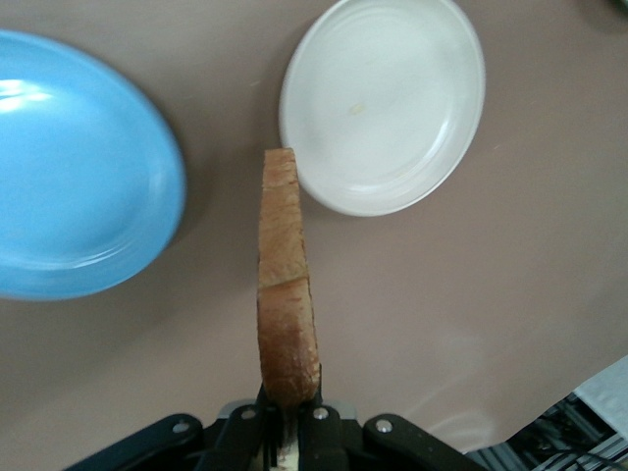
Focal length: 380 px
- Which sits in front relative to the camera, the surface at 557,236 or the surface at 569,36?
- the surface at 569,36
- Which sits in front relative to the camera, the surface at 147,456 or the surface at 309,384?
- the surface at 147,456
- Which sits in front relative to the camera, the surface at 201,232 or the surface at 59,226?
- the surface at 59,226
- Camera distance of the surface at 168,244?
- approx. 35.5 centimeters
